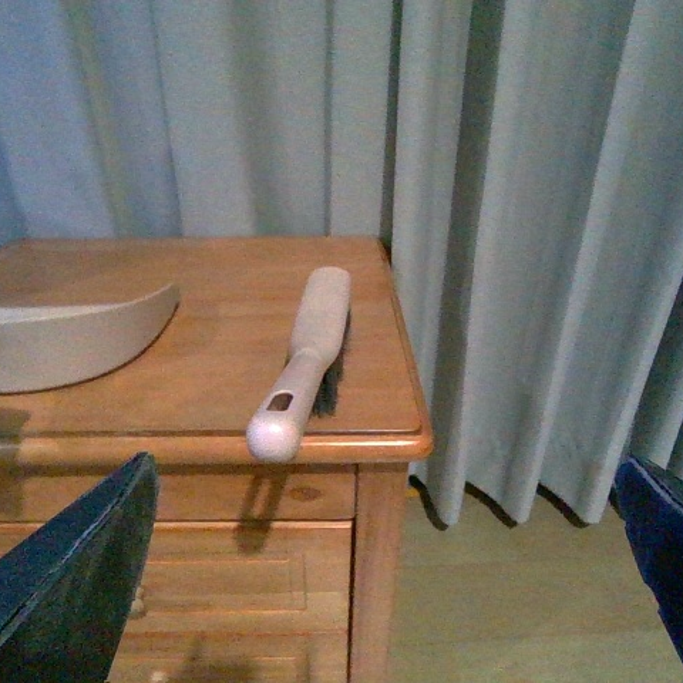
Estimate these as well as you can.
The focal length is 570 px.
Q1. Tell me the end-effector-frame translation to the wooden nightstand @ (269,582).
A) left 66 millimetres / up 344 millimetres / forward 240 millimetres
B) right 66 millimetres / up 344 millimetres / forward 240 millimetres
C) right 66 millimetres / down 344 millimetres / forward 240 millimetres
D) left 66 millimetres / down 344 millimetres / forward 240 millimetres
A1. D)

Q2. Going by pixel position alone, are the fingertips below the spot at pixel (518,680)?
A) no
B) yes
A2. A)

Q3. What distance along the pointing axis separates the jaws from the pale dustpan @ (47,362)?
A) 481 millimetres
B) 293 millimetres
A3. B)

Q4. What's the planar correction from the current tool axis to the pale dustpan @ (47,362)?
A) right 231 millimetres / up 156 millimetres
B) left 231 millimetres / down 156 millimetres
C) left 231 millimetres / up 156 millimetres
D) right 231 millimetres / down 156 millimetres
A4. B)

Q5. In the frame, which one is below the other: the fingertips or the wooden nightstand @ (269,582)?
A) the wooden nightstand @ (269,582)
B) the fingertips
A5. A)

